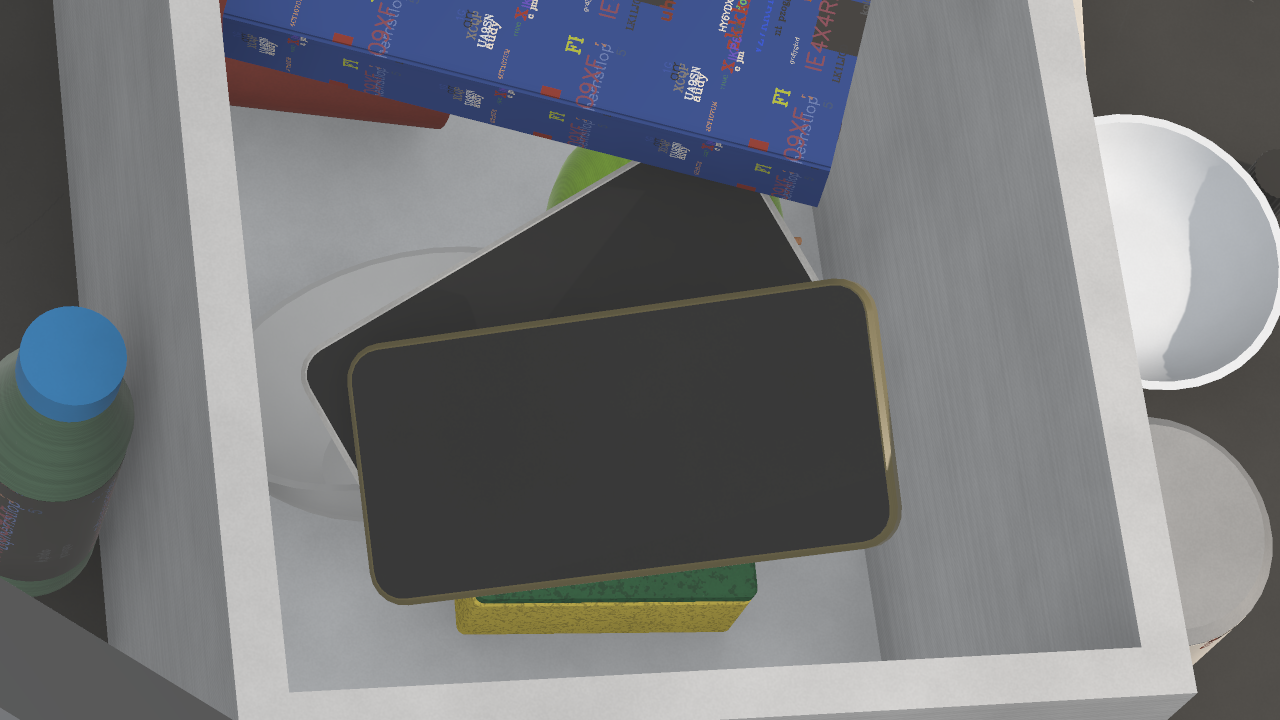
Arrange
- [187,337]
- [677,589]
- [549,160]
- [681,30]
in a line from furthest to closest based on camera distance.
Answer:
[549,160]
[677,589]
[681,30]
[187,337]

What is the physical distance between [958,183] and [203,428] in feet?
0.895

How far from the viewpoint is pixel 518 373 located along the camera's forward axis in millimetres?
1229

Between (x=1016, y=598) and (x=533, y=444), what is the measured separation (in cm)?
14.9

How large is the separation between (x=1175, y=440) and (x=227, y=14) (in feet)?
1.046

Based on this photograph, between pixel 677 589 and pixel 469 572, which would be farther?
pixel 677 589

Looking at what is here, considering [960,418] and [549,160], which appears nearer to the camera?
[960,418]

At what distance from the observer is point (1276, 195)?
1459 millimetres

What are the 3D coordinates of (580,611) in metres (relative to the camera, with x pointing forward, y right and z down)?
(1.333, -0.018, 0.078)

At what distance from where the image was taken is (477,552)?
1231mm

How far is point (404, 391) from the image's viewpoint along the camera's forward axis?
4.064 feet

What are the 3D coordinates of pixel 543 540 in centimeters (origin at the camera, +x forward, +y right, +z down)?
(122.6, -2.8, 5.2)

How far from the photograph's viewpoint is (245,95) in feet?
4.456

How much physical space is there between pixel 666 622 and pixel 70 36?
26.5cm

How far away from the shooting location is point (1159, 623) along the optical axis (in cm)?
116.1

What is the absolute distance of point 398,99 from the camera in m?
1.243

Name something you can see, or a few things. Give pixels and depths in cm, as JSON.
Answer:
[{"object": "phone", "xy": [625, 443], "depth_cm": 121.9}]

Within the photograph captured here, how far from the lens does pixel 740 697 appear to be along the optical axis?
3.690 feet
